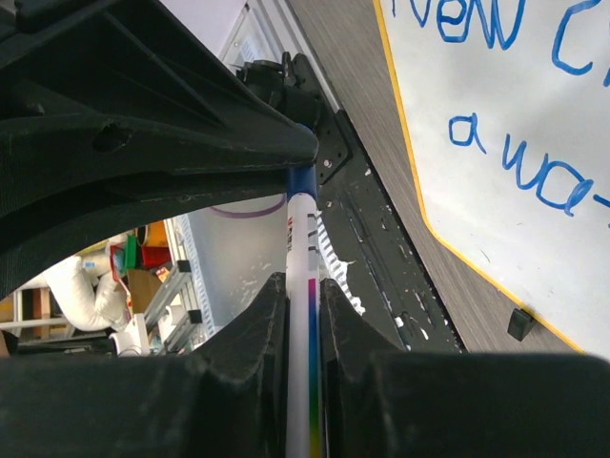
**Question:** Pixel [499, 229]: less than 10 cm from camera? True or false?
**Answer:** False

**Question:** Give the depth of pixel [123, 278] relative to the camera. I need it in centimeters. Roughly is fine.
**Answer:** 283 cm

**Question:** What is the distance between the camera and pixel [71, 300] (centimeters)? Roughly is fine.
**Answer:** 286 cm

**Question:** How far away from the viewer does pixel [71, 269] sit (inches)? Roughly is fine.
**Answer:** 113 in

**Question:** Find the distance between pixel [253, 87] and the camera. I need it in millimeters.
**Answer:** 474 mm

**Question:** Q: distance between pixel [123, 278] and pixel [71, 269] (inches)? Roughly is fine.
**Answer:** 15 in

